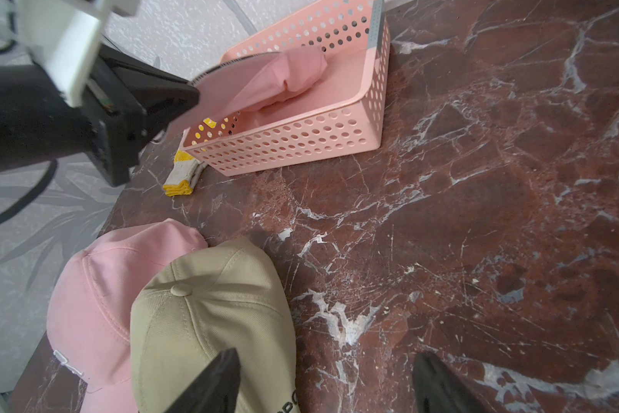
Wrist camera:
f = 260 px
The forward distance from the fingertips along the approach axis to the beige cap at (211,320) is 9 cm.
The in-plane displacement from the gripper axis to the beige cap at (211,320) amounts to 9 cm to the left and 8 cm down.
